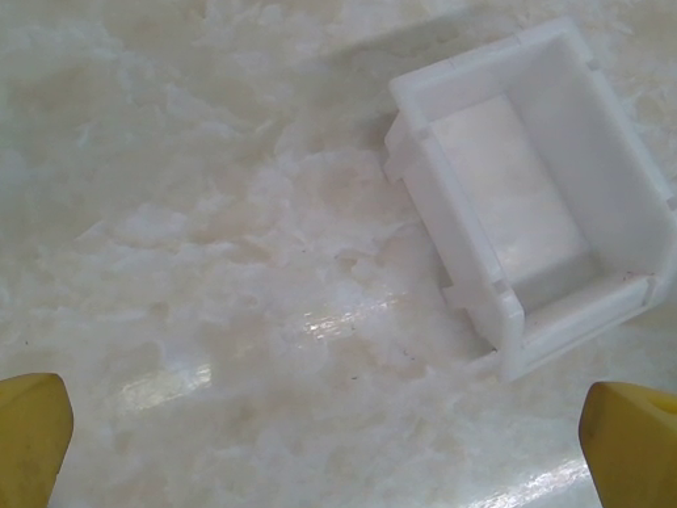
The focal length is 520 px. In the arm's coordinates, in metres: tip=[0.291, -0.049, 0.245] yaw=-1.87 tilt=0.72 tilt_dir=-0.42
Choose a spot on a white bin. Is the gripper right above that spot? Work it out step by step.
White bin: pixel (559, 229)
Spot straight below the gripper: (282, 368)
Gap right in the image ≈ 0.188 m
Gap up in the image ≈ 0.094 m
Image right, in the arm's axes = (cos(yaw), sin(yaw)) = (cos(-1.87), sin(-1.87)) = (-0.295, -0.956)
Image up, in the arm's axes = (-sin(yaw), cos(yaw)) = (0.956, -0.295)
Move = gap right × image right + gap up × image up = 0.188 × (-0.295, -0.956) + 0.094 × (0.956, -0.295) = (0.034, -0.207) m
New position = tip + move = (0.291, -0.049) + (0.034, -0.207) = (0.325, -0.256) m
Distance to move = √(0.034² + (-0.207)²) = 0.210 m
Lined up (within 0.02 m)? 0.210 ≥ 0.02, so no
